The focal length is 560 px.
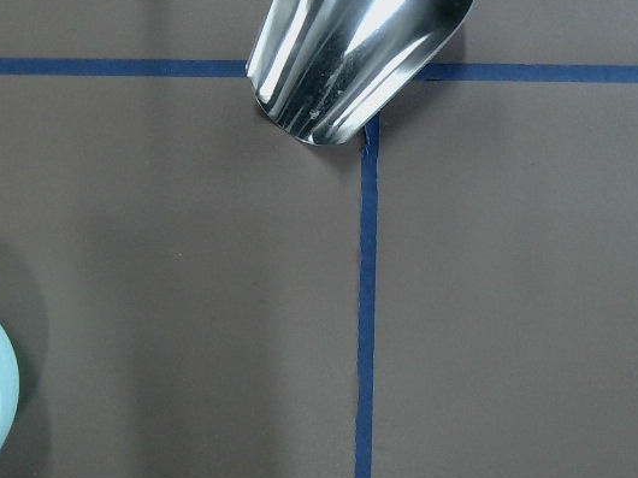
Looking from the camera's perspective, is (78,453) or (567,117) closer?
(567,117)

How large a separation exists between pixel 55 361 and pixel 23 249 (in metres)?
0.071

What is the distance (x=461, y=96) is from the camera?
32.5 centimetres

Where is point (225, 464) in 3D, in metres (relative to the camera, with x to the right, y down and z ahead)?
(-0.057, 0.138, 0.347)

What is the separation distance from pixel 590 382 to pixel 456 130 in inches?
6.75

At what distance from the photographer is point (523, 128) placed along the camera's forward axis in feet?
1.067

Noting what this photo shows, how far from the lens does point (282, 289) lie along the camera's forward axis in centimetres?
33.8

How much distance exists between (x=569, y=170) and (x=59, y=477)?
0.363 m

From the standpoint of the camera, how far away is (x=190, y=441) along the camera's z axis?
0.347 metres

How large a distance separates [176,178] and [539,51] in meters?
0.228

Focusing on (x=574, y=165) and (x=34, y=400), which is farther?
(x=34, y=400)

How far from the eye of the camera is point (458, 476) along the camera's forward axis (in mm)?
342

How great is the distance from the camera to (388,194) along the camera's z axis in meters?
0.331

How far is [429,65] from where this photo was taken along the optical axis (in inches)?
12.78

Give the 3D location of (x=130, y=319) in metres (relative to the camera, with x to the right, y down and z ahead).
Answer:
(-0.115, 0.049, 0.343)

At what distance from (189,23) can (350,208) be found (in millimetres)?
146

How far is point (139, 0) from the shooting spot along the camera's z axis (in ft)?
1.078

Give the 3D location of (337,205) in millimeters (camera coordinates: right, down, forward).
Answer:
(11, -20, 333)

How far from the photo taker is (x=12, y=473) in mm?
353
